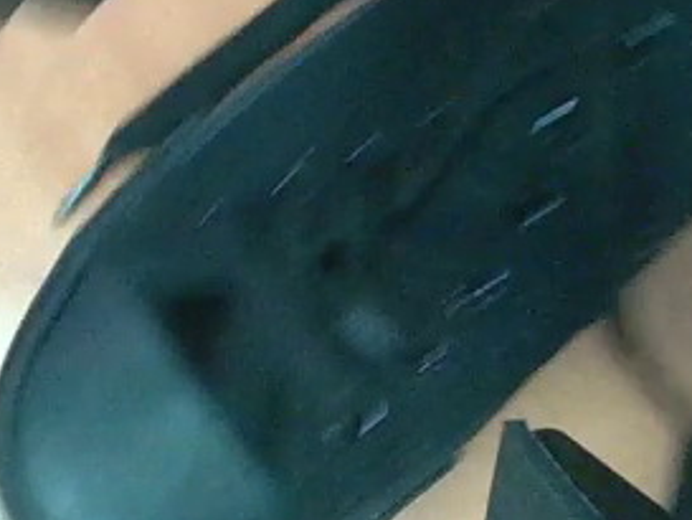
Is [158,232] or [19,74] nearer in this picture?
[158,232]

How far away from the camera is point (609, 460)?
223 millimetres

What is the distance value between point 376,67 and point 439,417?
0.069m

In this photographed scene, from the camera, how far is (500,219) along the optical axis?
7.17 inches

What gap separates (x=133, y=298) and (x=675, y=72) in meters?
0.106

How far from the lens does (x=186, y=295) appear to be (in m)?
0.191

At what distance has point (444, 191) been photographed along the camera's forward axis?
0.184m

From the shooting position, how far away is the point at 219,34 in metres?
0.241

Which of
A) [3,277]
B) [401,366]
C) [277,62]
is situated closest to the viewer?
[401,366]

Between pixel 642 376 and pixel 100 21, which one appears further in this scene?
pixel 100 21

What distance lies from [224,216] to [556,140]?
6.4 centimetres

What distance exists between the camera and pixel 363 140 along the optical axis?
195 mm

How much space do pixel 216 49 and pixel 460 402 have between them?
10.7cm

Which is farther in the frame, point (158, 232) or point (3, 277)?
point (3, 277)

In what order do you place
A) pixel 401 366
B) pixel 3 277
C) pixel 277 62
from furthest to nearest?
pixel 3 277
pixel 277 62
pixel 401 366

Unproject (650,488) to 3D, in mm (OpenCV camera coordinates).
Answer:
(61, 46, 222)

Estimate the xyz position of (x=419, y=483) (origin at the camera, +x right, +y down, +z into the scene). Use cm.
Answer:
(1.3, 4.1, 19.9)

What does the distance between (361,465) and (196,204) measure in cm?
5.8

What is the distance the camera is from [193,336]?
18.8 centimetres

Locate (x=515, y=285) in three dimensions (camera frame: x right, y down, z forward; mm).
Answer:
(29, 4, 184)

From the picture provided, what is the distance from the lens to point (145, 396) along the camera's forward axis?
187 millimetres

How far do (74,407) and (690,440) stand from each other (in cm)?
12.6

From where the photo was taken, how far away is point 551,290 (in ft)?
0.604
